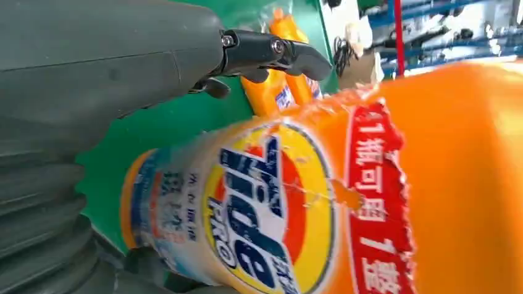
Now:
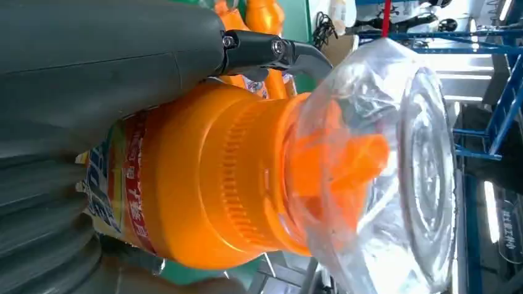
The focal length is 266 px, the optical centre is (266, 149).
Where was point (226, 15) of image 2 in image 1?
hidden
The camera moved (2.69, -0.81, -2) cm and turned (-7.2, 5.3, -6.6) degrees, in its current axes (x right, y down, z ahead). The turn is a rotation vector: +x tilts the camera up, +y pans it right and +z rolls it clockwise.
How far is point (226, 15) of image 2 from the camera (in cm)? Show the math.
Match in image 1: hidden, so can't triangulate
Estimated depth ≈ 37.5 cm
